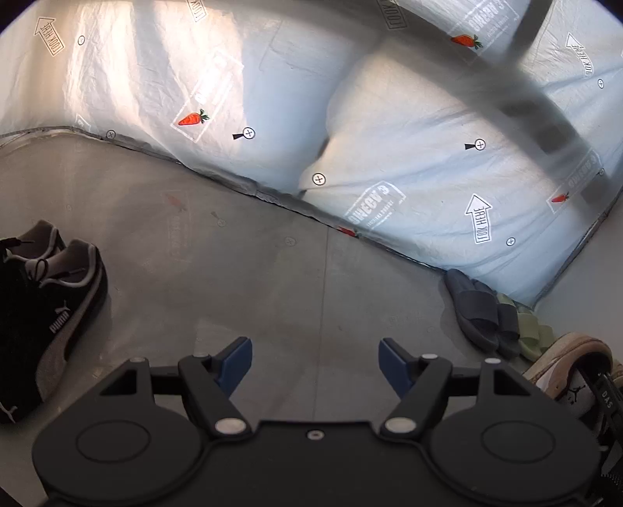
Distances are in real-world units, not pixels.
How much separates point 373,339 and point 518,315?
0.550 metres

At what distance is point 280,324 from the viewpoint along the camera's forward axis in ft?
1.343

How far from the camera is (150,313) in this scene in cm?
32.2

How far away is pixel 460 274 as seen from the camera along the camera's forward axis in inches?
28.89

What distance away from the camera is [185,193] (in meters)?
0.546

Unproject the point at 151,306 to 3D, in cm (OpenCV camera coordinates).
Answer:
(-21.5, 4.6, 33.1)

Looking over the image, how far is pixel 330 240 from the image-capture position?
2.086ft

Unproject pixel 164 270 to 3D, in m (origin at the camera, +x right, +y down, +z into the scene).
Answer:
(-0.225, -0.001, 0.386)

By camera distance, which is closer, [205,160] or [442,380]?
[442,380]

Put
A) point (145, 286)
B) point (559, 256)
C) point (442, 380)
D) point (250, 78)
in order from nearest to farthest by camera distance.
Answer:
1. point (442, 380)
2. point (145, 286)
3. point (250, 78)
4. point (559, 256)

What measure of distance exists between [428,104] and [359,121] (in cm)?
15.2

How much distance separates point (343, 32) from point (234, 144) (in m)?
0.344

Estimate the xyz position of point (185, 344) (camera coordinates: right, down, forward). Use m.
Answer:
(-0.158, 0.089, 0.315)

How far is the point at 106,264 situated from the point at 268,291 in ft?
0.845

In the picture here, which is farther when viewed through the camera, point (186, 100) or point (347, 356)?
point (186, 100)

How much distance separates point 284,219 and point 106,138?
1.801ft

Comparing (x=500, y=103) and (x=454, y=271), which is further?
(x=454, y=271)

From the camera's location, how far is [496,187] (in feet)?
1.919

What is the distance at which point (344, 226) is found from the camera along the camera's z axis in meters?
0.693

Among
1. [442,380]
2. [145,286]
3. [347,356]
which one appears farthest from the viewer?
[347,356]

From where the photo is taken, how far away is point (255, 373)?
334mm

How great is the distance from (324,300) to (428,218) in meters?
0.361

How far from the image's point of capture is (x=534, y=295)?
0.808m
